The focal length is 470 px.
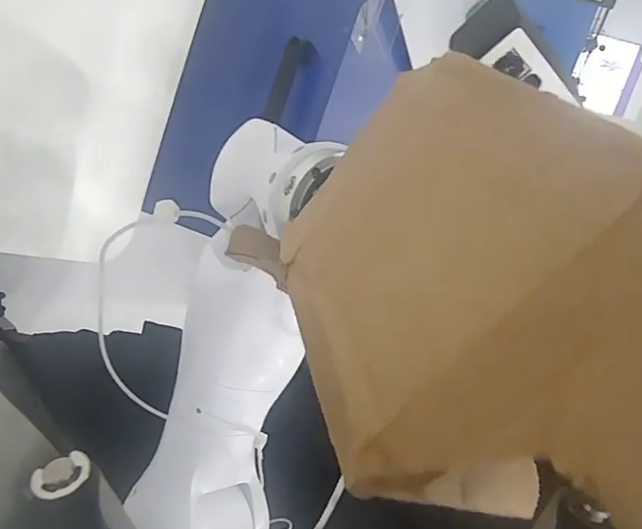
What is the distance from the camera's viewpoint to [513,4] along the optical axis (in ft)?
0.73

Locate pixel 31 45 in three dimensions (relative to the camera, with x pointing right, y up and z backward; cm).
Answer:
(-24.6, 18.6, -42.6)

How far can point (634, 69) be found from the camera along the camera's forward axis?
5.69 metres

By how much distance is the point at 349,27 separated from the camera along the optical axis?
640 mm

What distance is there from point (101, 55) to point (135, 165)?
122mm

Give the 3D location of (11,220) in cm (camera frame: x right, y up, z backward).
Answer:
(-29.2, 4.2, -45.0)

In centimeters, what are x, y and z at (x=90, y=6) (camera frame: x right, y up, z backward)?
(-21.3, 23.7, -46.8)

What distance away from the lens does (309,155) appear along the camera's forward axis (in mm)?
294

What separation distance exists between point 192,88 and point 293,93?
5.13 inches

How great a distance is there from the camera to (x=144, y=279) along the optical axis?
1.62 meters

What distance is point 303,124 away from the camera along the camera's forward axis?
2.111 ft

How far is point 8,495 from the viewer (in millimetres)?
74

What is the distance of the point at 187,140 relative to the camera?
64.0 centimetres

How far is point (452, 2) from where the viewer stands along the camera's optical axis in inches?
165.90
